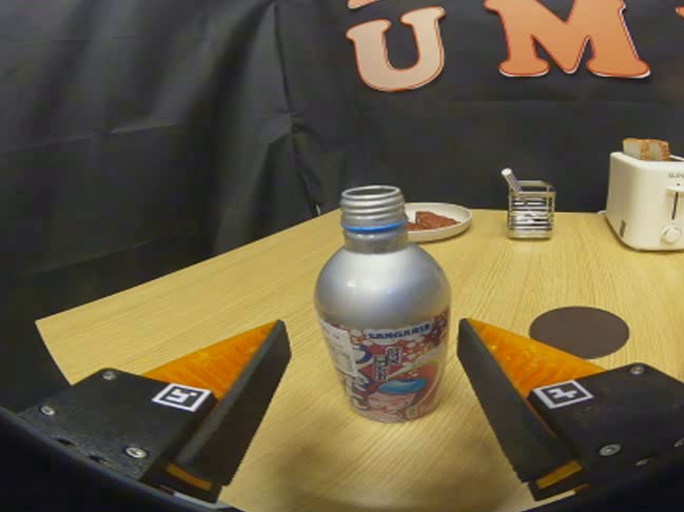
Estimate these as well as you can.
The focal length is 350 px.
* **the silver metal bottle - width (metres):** 0.069
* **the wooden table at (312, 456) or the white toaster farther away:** white toaster
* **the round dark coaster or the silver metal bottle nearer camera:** silver metal bottle
